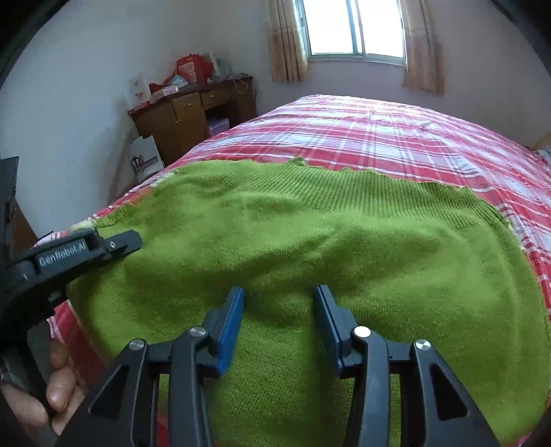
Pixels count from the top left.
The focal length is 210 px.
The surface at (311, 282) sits 12 centimeters from the camera.
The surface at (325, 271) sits 12 centimeters from the camera.
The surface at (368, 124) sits 45 centimeters from the camera.
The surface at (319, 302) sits 10 centimeters from the camera.
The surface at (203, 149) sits 42 centimeters from the camera.
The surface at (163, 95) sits 105 centimeters from the camera.
